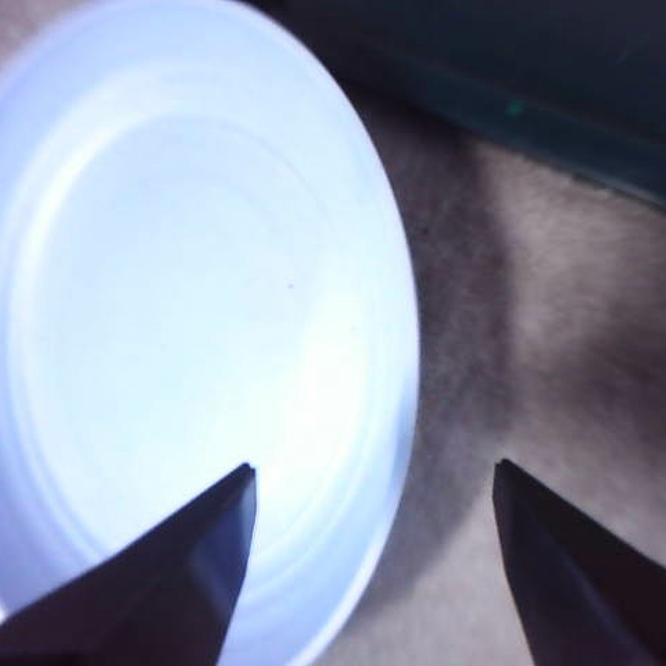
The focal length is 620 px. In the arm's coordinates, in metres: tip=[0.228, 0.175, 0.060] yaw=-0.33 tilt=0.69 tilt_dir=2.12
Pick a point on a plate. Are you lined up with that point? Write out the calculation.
Plate: at (168, 290)
Going straight down, the gripper lands at: (443, 461)
Offset right in the image ≈ -0.090 m
Offset up in the image ≈ 0.044 m
Image right, in the arm's axes = (cos(yaw), sin(yaw)) = (cos(-0.33), sin(-0.33)) = (0.946, -0.324)
Image up, in the arm's axes = (-sin(yaw), cos(yaw)) = (0.324, 0.946)
Move = offset right * image right + offset up * image up = -0.090 * (0.946, -0.324) + 0.044 * (0.324, 0.946) = (-0.071, 0.071) m
New position = tip + move = (0.228, 0.175) + (-0.071, 0.071) = (0.157, 0.246) m
Length of the move = sqrt((-0.071)^2 + 0.071^2) = 0.100 m
Lined up (within 0.02 m)? 0.100 >= 0.02, so no
